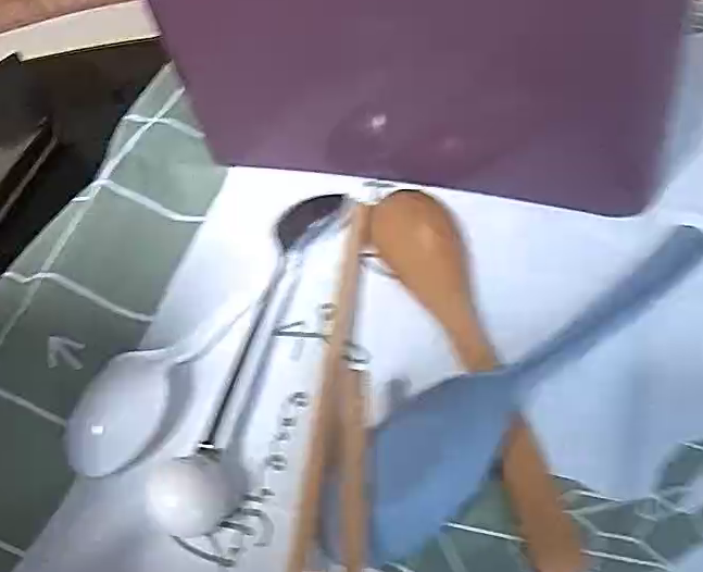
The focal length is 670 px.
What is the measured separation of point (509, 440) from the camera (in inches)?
6.68

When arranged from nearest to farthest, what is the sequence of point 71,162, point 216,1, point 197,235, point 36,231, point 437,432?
point 437,432 < point 216,1 < point 197,235 < point 36,231 < point 71,162

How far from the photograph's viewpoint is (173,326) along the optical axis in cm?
22.6

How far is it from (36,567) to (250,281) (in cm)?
11.8

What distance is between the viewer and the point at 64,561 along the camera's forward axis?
0.559ft

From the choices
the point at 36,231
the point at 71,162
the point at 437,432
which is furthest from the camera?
the point at 71,162

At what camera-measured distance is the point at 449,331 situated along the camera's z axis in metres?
0.199

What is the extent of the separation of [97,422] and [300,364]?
68 millimetres

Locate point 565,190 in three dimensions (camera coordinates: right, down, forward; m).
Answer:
(0.072, -0.034, 0.220)

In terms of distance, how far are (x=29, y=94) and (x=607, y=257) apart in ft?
0.895

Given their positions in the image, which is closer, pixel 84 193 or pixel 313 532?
pixel 313 532

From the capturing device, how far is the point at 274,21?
0.684 ft

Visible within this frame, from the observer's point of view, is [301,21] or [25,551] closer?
[25,551]

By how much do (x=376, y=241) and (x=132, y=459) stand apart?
107mm

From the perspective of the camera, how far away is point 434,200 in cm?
23.3

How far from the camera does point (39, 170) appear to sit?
30.5 centimetres

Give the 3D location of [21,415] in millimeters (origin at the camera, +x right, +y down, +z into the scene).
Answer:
(-111, 39, 201)

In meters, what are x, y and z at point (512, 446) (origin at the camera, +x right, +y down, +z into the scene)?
(0.043, 0.041, 0.169)

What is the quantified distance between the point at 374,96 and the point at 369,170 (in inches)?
1.37

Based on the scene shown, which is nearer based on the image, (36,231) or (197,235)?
(197,235)

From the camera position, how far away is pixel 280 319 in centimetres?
21.8

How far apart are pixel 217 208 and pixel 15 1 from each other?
0.356 metres

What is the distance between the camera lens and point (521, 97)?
0.655 feet
